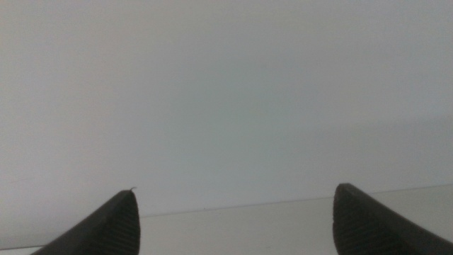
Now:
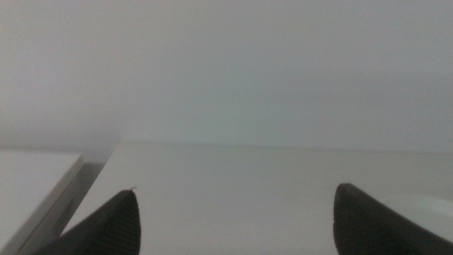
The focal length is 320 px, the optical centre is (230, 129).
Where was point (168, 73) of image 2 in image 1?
[169, 154]
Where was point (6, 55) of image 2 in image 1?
[13, 162]
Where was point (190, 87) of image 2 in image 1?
[192, 163]
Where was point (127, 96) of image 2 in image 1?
[133, 179]
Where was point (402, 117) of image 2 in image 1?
[400, 158]
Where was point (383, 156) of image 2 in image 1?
[386, 199]
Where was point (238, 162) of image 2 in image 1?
[247, 228]
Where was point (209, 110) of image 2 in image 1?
[213, 179]
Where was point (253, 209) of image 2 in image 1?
out of view
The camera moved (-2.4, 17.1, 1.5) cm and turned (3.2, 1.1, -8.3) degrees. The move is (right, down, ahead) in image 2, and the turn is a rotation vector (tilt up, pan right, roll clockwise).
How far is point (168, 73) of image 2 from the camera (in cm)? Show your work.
In image 1: (169, 154)
Lens distortion: small
Without the rotation = (169, 154) rotated by (-3.2, -1.1, 8.3) degrees = (158, 163)
Shift in y = 163 − 73 = 90 px
Pixels from centre = 163 − 129 = 34 px
Depth = (focal length × move down − pixels from centre × move ahead) ÷ shift = (320 × 17.1 − 34 × 1.5) ÷ 90 = (5472 − 51) ÷ 90 = 5421 ÷ 90 = 60.2 cm
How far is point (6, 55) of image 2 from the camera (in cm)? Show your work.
In image 1: (13, 162)
Lens distortion: small
Without the rotation = (13, 162) rotated by (-3.2, -1.1, 8.3) degrees = (-1, 148)
Shift in y = 148 − 55 = 93 px
Pixels from centre = 148 − 129 = 19 px
Depth = (focal length × move down − pixels from centre × move ahead) ÷ shift = (320 × 17.1 − 19 × 1.5) ÷ 93 = (5472 − 28.5) ÷ 93 = 5443.5 ÷ 93 = 58.5 cm
